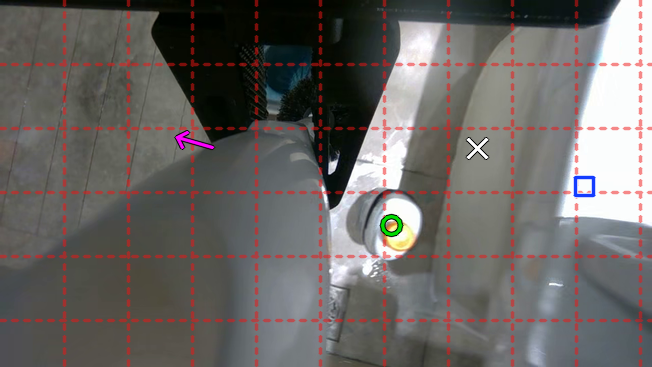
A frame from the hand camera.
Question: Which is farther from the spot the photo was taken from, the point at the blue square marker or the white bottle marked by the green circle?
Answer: the white bottle marked by the green circle

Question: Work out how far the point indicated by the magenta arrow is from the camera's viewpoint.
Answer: 60.2 centimeters

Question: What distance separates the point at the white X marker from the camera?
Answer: 50.3 centimeters

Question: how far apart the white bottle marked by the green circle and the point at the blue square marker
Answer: 18.2 centimeters

